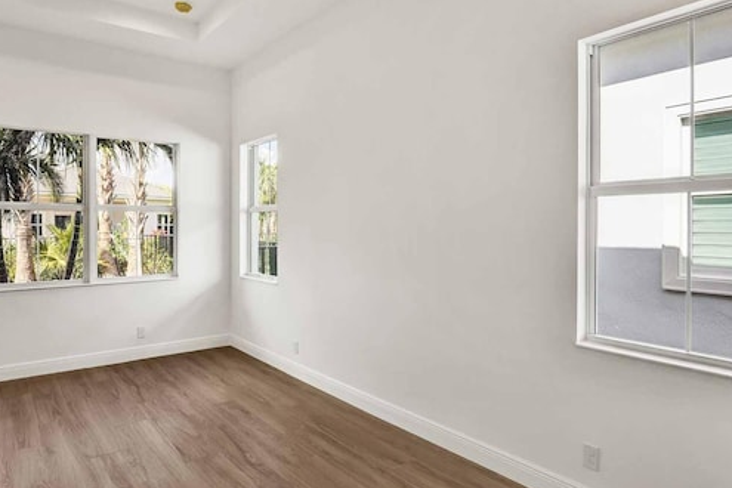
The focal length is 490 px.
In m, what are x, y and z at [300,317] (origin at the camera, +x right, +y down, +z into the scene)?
(-0.56, 0.62, 4.20)

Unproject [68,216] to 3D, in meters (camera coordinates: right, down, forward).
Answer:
(-2.70, -0.25, 4.31)

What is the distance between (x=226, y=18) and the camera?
389 centimetres

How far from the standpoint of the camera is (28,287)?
4.08 metres

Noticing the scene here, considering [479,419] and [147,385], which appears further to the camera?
[147,385]

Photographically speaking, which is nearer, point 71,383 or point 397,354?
point 397,354

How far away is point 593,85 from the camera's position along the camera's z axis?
2.37m

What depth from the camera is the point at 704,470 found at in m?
2.03

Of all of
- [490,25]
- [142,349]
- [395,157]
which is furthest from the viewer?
[142,349]

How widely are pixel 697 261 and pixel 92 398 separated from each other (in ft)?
12.8

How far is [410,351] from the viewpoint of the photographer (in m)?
3.19

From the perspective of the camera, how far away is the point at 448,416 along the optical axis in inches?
117

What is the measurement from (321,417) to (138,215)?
274 cm

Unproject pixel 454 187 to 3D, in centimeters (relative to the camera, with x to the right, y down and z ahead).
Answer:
(51, -33, 288)

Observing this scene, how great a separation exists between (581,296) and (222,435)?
7.34 feet

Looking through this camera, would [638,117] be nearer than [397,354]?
Yes

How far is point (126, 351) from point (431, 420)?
307 cm

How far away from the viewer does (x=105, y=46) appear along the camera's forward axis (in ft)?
14.2

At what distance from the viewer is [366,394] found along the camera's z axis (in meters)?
3.54

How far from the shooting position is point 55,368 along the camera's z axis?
13.8 feet

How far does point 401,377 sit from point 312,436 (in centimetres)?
67

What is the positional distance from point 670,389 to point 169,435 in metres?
2.70

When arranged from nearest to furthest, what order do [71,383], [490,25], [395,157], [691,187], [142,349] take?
[691,187], [490,25], [395,157], [71,383], [142,349]
